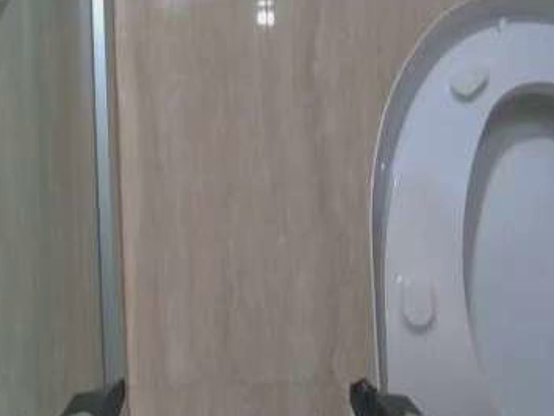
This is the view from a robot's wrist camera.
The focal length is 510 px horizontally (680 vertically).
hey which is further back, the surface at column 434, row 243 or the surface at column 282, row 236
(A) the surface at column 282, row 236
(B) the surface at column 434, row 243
(A)
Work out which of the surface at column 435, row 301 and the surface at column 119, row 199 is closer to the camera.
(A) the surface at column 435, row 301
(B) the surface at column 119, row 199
(A)
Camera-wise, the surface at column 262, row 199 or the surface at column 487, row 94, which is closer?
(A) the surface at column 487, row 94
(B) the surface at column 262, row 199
(A)
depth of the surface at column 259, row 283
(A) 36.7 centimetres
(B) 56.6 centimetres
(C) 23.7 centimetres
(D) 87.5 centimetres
(D)
